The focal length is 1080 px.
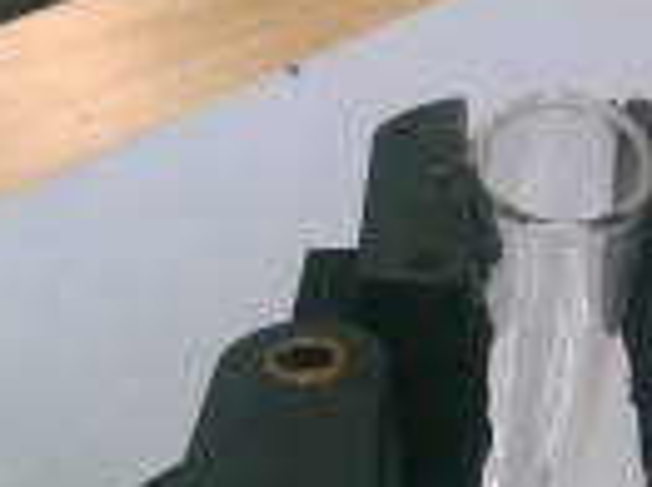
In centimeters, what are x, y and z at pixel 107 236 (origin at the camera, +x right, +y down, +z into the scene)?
(-6.3, -0.3, 32.5)

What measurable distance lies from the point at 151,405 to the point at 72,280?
0.05m

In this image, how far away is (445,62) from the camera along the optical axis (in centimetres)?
37.2

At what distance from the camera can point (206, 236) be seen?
12.76 inches

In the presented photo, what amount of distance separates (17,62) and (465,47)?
16.5 centimetres

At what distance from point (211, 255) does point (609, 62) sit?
6.26 inches

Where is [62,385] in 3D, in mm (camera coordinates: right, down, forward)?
(-67, 36, 292)

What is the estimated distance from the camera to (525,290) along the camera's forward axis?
0.09 m

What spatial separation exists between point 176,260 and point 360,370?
248mm

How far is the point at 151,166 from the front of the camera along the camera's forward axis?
0.34 m

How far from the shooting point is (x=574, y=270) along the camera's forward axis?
0.09m

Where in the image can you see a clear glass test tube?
(544, 330)

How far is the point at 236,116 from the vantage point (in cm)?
35.6

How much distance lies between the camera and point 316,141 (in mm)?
349

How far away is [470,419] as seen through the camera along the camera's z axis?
0.272 feet
